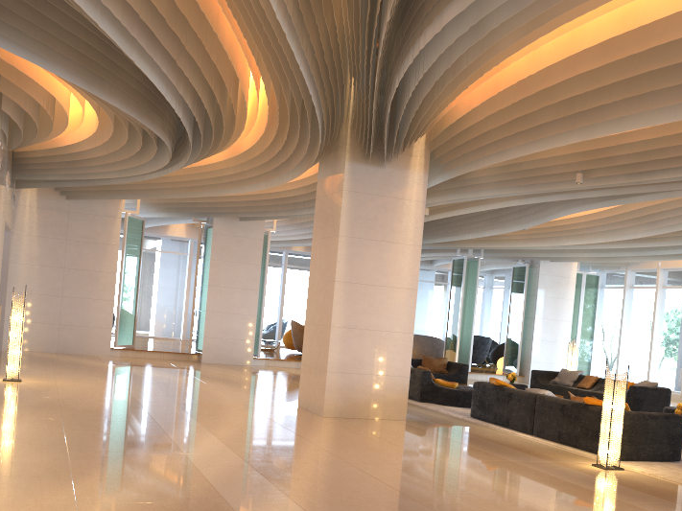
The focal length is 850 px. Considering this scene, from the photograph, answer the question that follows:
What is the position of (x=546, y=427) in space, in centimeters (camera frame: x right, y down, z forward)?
(270, 226, 1092)

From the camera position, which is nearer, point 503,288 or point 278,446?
point 278,446

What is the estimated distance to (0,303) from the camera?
19000 millimetres

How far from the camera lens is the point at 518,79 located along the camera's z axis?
342 inches

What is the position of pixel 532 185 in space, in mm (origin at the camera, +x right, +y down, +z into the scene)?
(2838, -1035, 12580)

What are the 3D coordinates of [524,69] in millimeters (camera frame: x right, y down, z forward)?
(1831, -1848, 8599)

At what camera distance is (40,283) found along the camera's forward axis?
1984cm

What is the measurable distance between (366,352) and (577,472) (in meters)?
4.00

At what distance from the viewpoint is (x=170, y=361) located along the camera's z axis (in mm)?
20065

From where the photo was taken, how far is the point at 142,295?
27785 millimetres

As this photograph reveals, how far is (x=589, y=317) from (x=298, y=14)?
65.1ft

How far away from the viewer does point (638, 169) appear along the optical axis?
1081cm

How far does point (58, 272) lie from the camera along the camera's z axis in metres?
20.0

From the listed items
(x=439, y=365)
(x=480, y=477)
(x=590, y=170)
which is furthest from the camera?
(x=439, y=365)

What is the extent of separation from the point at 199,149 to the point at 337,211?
2.31m

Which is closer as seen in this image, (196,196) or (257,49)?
(257,49)

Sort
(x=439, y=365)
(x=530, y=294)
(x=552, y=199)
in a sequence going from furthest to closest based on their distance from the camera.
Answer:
1. (x=530, y=294)
2. (x=439, y=365)
3. (x=552, y=199)

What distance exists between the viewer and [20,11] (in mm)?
7852

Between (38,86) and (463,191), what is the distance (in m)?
6.39

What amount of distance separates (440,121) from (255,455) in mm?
5394

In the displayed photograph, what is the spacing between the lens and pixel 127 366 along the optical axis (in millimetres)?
17544

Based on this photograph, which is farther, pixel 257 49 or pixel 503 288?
pixel 503 288

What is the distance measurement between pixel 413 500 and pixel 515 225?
11.8 metres
